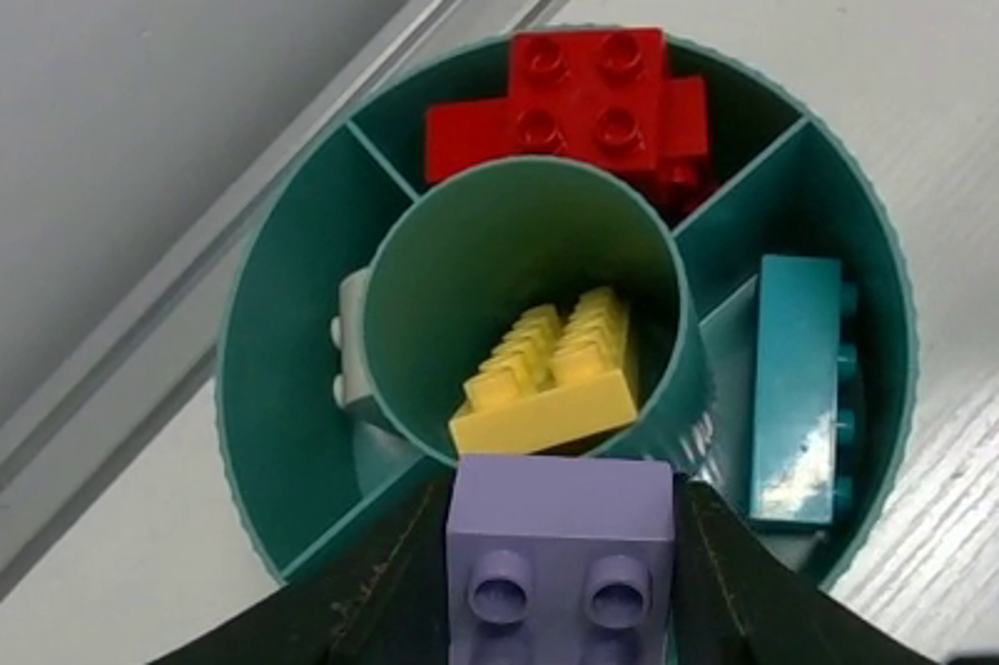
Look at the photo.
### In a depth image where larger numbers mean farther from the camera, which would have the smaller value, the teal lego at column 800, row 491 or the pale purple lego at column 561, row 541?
the pale purple lego

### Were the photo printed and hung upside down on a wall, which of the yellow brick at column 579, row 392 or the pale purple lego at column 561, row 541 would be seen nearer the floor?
the yellow brick

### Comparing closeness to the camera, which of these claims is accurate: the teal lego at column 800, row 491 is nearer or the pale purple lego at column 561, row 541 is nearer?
the pale purple lego is nearer

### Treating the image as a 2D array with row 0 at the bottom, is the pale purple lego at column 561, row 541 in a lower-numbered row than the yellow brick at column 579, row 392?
yes

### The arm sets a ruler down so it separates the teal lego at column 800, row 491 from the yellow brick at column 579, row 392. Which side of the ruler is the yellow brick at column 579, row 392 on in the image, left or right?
left

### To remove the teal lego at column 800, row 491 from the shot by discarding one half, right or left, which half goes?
right

